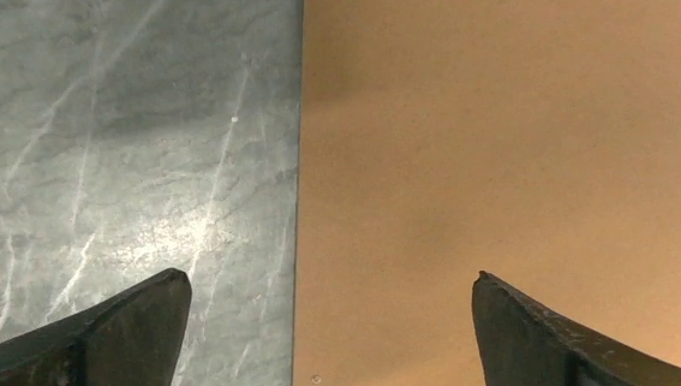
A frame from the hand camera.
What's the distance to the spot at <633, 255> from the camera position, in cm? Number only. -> 31.1
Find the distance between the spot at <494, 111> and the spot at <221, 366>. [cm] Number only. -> 18.2
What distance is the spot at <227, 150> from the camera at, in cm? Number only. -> 22.0
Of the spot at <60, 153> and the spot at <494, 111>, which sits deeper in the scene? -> spot at <494, 111>
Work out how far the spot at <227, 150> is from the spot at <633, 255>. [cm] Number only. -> 25.1
